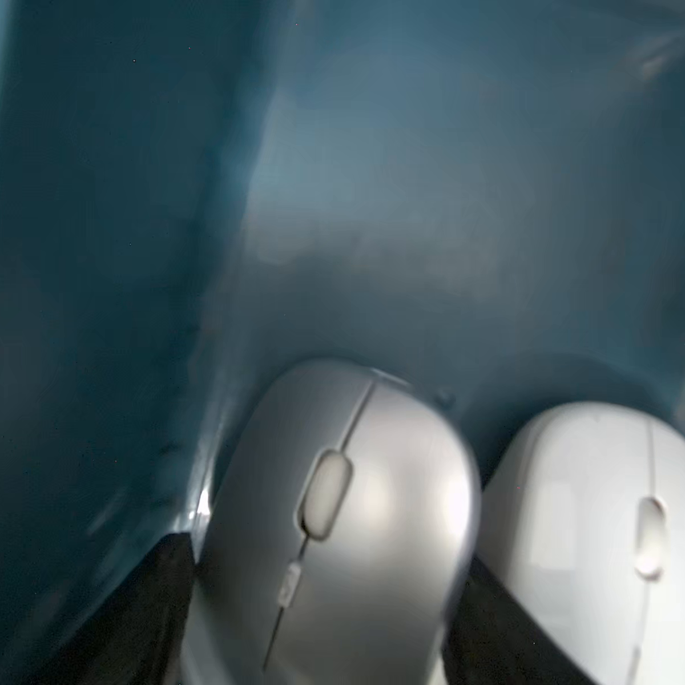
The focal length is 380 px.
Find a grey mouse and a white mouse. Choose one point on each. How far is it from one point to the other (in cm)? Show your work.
Grey mouse: at (342, 529), depth ≈ 7.4 cm
White mouse: at (597, 538), depth ≈ 8.8 cm
Difference in the image plane ≈ 6.1 cm
Depth difference = 8.8 - 7.4 = 1.4 cm
Total distance = √(difference in the image plane² + depth difference²) = √(6.1² + 1.4²) = 6.3 cm
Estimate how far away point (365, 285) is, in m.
0.104
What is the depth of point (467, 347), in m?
0.106
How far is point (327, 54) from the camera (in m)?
0.098
